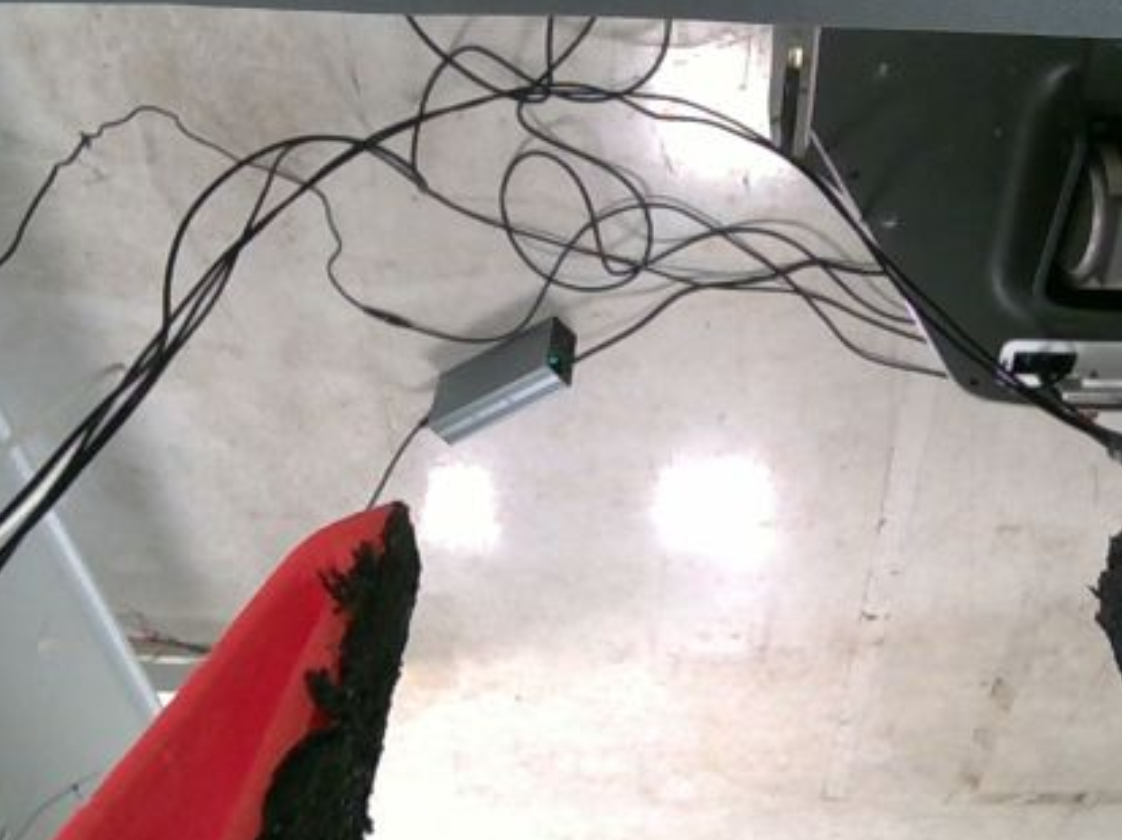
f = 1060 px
[request] What's the biggest dimension of the small grey box? Measure in m. Round it.
[reply] 0.2
[request] Need depth of the small grey box from the camera. Measure in m. Round it.
[reply] 1.4
